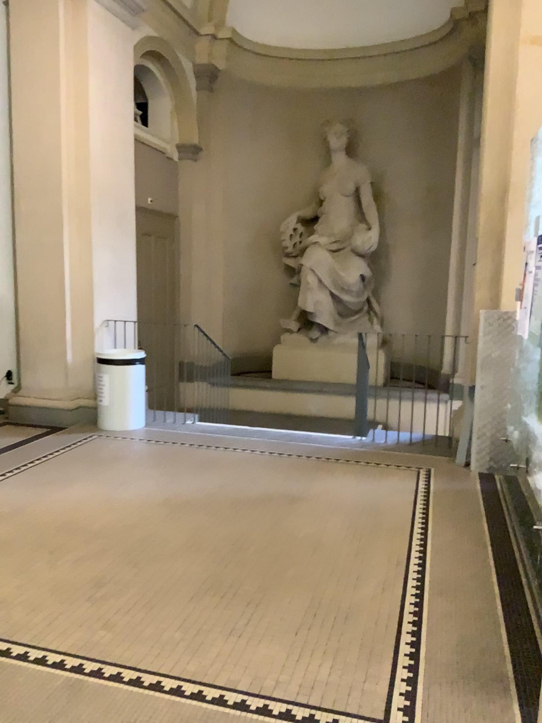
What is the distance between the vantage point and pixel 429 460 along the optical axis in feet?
16.2

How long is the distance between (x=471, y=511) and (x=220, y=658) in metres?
2.12

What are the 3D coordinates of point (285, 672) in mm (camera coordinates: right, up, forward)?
(48, -1149, 2223)

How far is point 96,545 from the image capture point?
3.24 metres

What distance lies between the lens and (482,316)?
4719 millimetres

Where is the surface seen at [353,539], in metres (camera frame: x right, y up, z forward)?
(0.45, -1.01, 3.39)

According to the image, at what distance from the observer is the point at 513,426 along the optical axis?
445 cm

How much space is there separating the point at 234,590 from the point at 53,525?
1277mm

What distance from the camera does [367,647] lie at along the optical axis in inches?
94.2

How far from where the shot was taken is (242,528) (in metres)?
3.51

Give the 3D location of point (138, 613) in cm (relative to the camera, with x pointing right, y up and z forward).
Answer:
(-58, -109, 261)

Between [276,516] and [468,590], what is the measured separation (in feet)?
4.08

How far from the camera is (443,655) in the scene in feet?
7.73

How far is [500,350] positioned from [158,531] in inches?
113

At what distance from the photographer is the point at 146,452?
16.2ft

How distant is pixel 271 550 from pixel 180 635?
0.87 metres

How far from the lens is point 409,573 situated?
9.86ft

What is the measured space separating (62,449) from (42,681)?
2817mm
